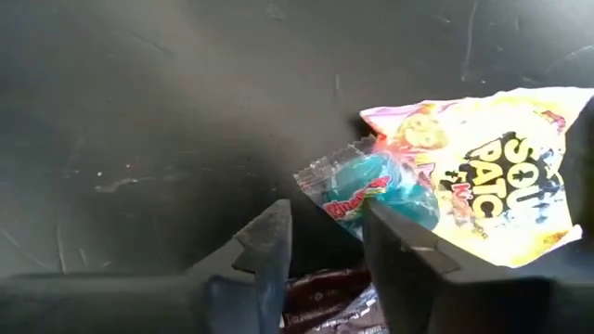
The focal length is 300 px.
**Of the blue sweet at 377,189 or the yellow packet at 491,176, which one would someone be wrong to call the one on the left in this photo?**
The yellow packet

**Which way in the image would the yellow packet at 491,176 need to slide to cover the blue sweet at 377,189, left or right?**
Left

